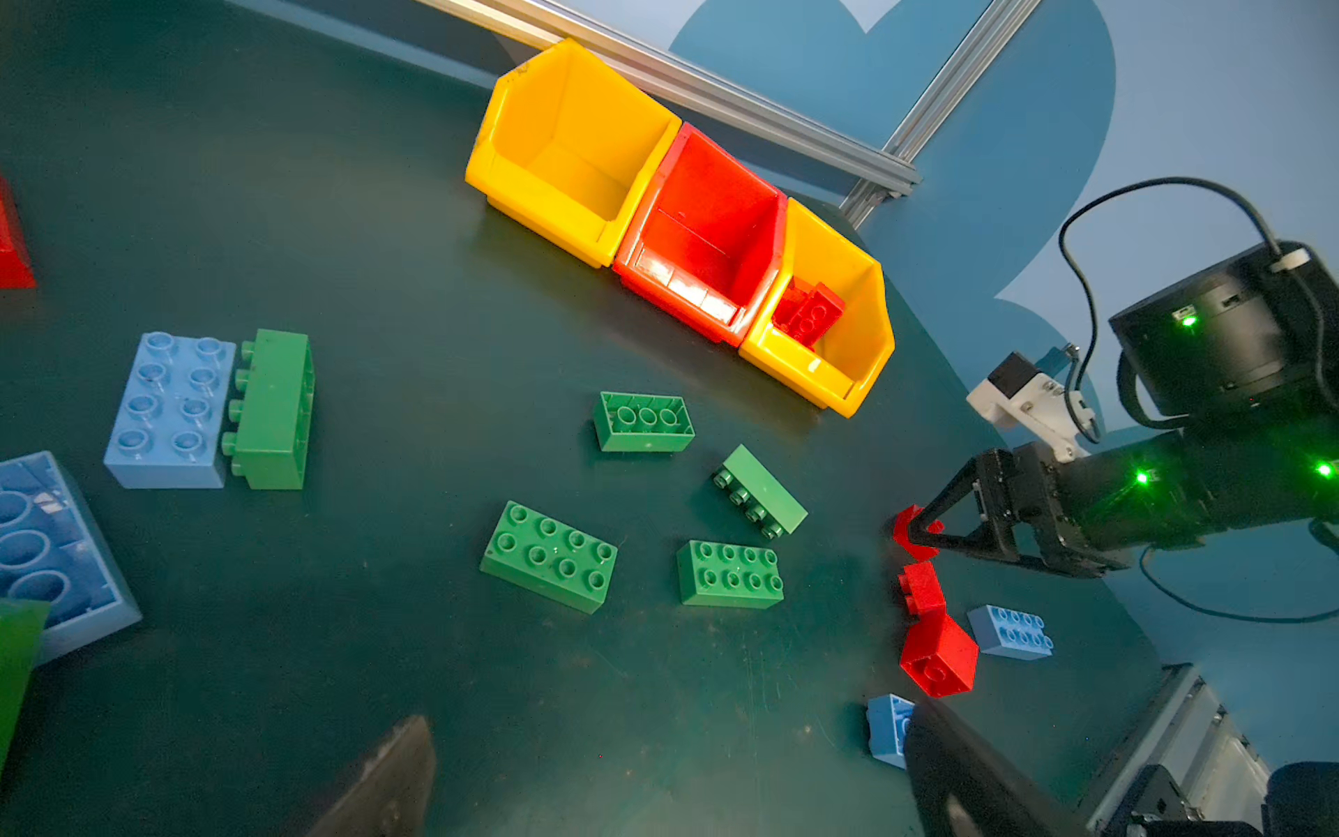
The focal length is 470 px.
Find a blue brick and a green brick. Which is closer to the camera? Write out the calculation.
Blue brick: at (174, 402), depth ≈ 19.7 cm
Green brick: at (551, 559), depth ≈ 23.8 cm
Comparison: 19.7 < 23.8
Closer to the camera: blue brick
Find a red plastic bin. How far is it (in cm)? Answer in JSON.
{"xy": [699, 254], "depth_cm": 48.0}
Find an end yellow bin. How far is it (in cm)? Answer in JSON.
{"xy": [574, 141], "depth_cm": 45.4}
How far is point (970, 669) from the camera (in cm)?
32.4
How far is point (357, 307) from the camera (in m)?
0.278
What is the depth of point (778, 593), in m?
0.293
